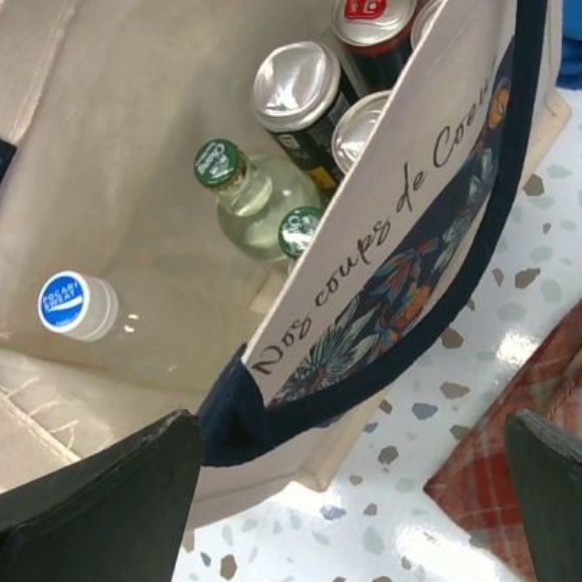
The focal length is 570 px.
Is the sign of range_to(the navy handle) minus range_to(the bottle at (260, 187)) positive or negative?
negative
If the picture stays fixed, which way must the frame move to put the bag at (58, 166) in the centre, left or right?
left
Taking x to grow rightward, would the offset dx = x_object - x_centre for the bag at (58, 166) be negative or positive?
negative
If the gripper needs to retreat from the bottle at (260, 187), does it go right or left from the camera's viewpoint?
right
